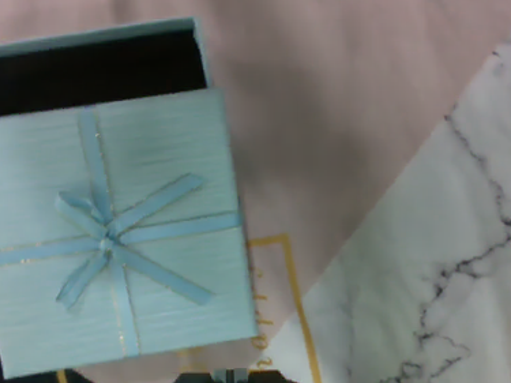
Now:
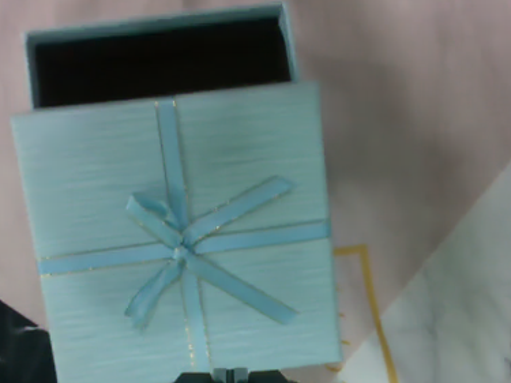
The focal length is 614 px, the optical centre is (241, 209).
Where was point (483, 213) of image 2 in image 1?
[392, 202]
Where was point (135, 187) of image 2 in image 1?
[62, 187]
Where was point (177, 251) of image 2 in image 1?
[103, 242]
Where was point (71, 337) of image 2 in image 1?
[10, 322]
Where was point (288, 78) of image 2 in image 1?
[203, 85]
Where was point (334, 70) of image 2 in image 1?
[256, 76]
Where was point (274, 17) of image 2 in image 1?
[190, 30]
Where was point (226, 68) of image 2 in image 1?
[156, 77]
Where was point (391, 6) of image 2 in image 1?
[306, 16]
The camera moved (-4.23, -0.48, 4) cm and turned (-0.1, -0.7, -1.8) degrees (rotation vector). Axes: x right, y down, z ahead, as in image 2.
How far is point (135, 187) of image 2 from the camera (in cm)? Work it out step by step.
Match in image 1: (62, 187)
Lens distortion: small
With the camera's turn undone = (62, 187) rotated by (0.1, 0.7, 1.8) degrees = (71, 181)
Shift in x = 71 - 135 = -64 px
Pixels from centre = 71 - 241 = -170 px
Depth = (focal length * move right - pixels from centre * move ahead) / shift = (614 * (-4.23) - (-170) * 4) / (-64) = (-2597.22 - (-680)) / (-64) = -1917.22 / (-64) = 30.0 cm
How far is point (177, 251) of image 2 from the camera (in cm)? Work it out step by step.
Match in image 1: (103, 242)
Lens distortion: small
With the camera's turn undone = (103, 242) rotated by (0.1, 0.7, 1.8) degrees = (110, 237)
Shift in x = 110 - 177 = -67 px
Pixels from centre = 110 - 241 = -131 px
Depth = (focal length * move right - pixels from centre * move ahead) / shift = (614 * (-4.23) - (-131) * 4) / (-67) = (-2597.22 - (-524)) / (-67) = -2073.22 / (-67) = 30.9 cm
